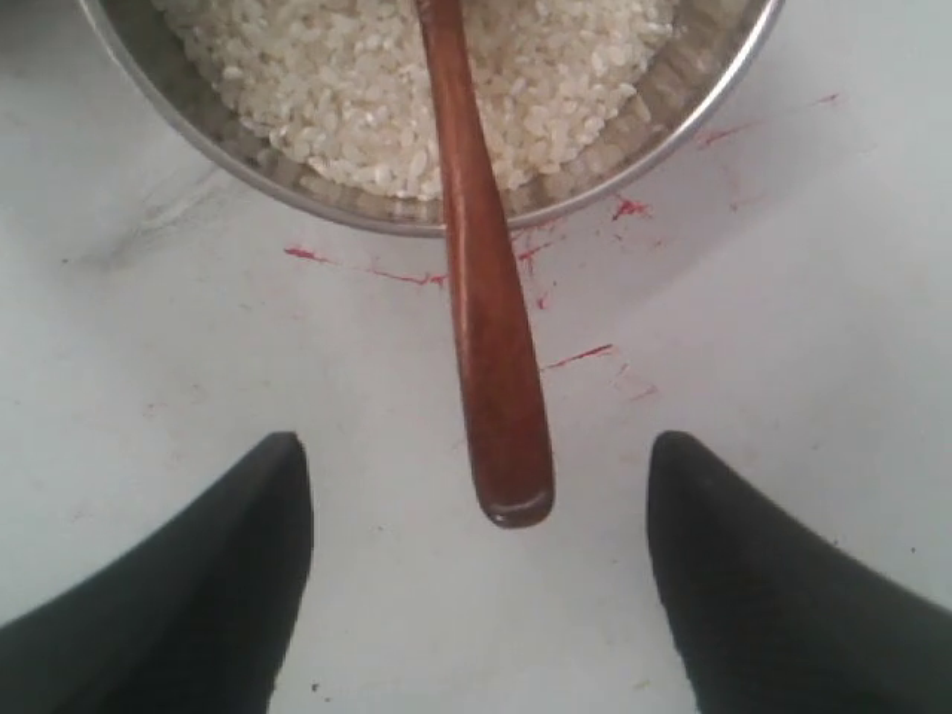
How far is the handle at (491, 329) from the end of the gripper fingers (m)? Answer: 0.035
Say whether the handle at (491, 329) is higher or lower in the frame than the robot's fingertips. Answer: higher
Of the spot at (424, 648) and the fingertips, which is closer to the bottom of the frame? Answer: the spot at (424, 648)
